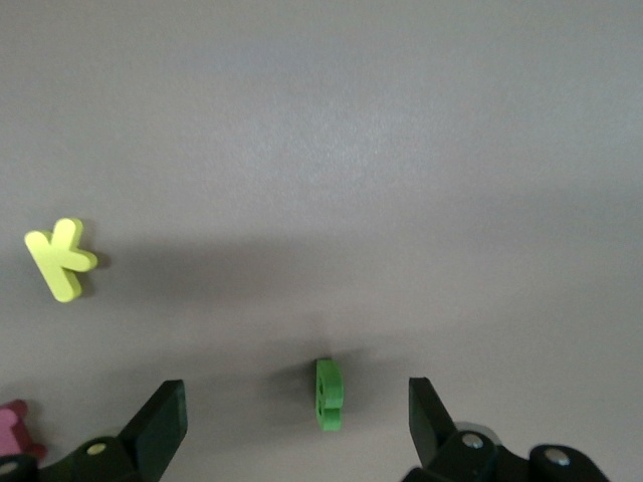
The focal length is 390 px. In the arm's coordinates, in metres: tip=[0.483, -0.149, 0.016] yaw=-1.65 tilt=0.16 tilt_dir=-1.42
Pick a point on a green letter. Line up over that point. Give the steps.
Green letter: pixel (329, 394)
Going straight down, the gripper lands at: (294, 365)
Error right in the image ≈ 0.011 m
Error up in the image ≈ -0.001 m
Image right, in the arm's axes = (cos(yaw), sin(yaw)) = (cos(-1.65), sin(-1.65)) = (-0.079, -0.997)
Image up, in the arm's axes = (-sin(yaw), cos(yaw)) = (0.997, -0.079)
Move = error right × image right + error up × image up = 0.011 × (-0.079, -0.997) + (-0.001) × (0.997, -0.079) = (-0.002, -0.011) m
New position = tip + move = (0.483, -0.149) + (-0.002, -0.011) = (0.481, -0.160) m
Distance to move = √((-0.002)² + (-0.011)²) = 0.011 m
Lined up before moving (within 0.02 m)? 0.011 < 0.02, so yes
